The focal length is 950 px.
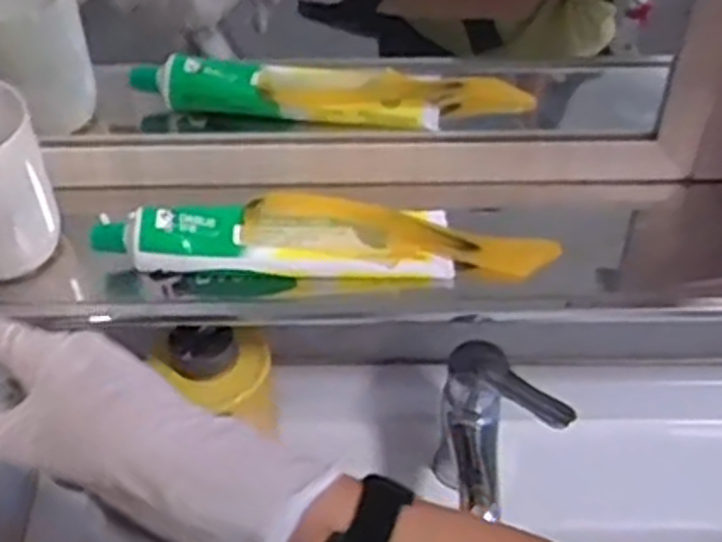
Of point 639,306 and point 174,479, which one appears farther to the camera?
point 639,306

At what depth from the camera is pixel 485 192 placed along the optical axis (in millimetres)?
629

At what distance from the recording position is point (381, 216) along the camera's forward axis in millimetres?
578

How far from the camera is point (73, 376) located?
0.45 meters

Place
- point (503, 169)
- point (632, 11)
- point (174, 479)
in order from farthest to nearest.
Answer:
point (632, 11)
point (503, 169)
point (174, 479)

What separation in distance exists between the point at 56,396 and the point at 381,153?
0.26m

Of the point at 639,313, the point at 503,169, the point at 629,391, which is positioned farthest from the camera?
the point at 629,391

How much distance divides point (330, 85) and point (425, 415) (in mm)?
303

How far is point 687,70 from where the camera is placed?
569mm

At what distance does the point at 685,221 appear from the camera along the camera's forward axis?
24.07 inches

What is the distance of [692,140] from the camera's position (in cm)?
59.2

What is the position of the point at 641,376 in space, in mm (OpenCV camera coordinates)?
(246, 92, 820)

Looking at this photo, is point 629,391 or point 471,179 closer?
point 471,179

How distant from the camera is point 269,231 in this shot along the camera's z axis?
568mm

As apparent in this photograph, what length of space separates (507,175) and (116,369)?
0.29 m

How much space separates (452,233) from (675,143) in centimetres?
15.7

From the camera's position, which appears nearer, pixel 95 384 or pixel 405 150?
pixel 95 384

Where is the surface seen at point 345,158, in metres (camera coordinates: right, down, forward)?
(-0.009, -0.070, 0.609)

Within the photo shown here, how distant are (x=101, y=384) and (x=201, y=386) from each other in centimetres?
20.9

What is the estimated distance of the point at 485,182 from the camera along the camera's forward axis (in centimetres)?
62.2

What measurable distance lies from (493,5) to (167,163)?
1.272 ft

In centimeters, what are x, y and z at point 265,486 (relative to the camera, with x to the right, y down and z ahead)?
(-4.4, 10.1, 44.1)

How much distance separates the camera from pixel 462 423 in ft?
2.31
